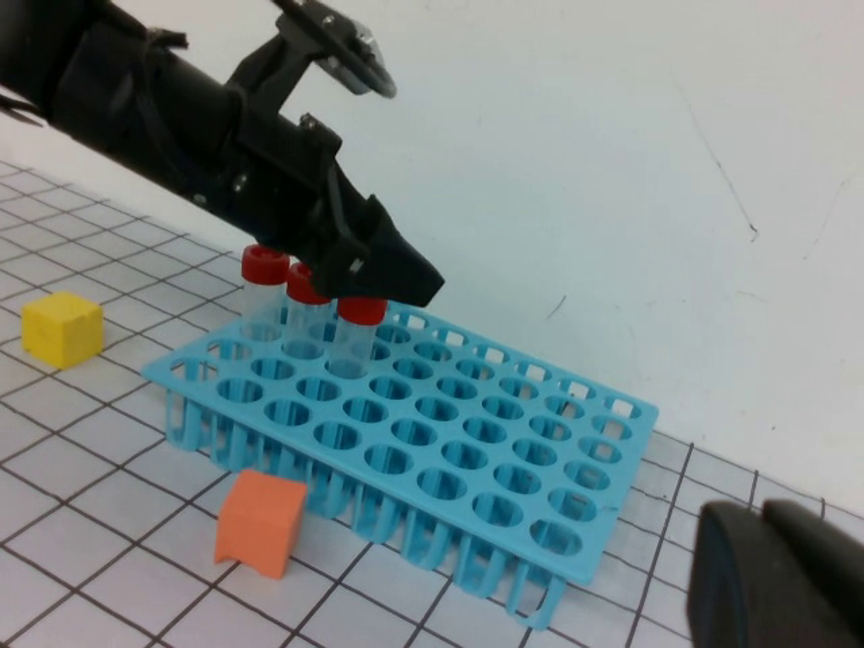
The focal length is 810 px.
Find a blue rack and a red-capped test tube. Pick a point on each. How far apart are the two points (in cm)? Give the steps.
Blue rack: at (469, 444), depth ≈ 46.1 cm
Red-capped test tube: at (361, 313), depth ≈ 47.5 cm
Offset in the image plane ≈ 9.7 cm
Depth offset = 47.5 − 46.1 = 1.4 cm
Distance = √(offset in the image plane² + depth offset²) = √(9.7² + 1.4²) = 9.8 cm
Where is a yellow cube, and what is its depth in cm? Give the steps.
Pixel: (61, 323)
Edge pixels: (62, 292), (62, 367)
Apparent span = 367 − 292 = 75 px
Actual span ≈ 5.0 cm
Distance from the camera = focal length × actual span / apparent span = 810 × 5.0 / 75 = 54.0 cm
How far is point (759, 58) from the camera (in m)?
0.515
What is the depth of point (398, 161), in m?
0.645
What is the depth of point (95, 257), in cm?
66.8
